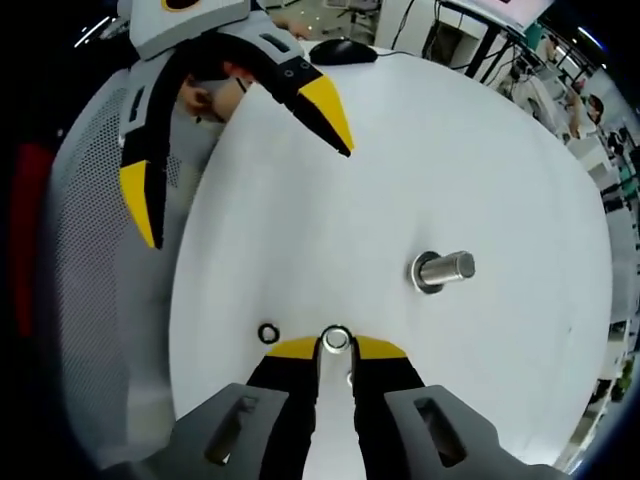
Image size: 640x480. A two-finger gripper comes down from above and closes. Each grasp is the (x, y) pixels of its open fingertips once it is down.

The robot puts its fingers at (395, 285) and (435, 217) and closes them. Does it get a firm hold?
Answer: No

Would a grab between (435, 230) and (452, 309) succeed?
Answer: Yes

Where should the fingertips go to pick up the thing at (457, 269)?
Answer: [[420, 304], [458, 237]]

